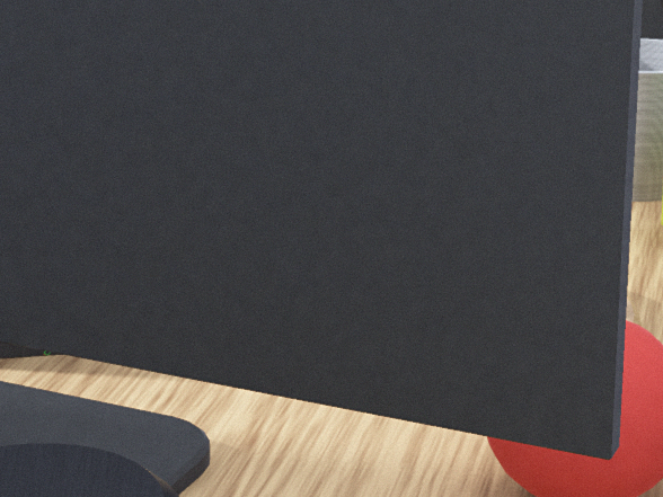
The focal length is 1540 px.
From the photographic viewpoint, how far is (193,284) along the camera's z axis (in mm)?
452

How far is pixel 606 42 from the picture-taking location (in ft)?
1.228

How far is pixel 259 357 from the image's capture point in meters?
0.450

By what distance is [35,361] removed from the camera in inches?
25.99

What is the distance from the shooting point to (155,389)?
63.1cm

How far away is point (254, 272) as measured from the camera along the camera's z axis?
441 millimetres

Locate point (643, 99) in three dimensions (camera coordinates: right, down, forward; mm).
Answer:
(166, -79, 817)

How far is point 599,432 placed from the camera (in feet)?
1.343

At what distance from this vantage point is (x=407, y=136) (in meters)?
0.406

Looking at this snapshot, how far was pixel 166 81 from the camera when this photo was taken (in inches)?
17.06

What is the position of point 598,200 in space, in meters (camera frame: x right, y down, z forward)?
(0.067, -0.012, 0.388)
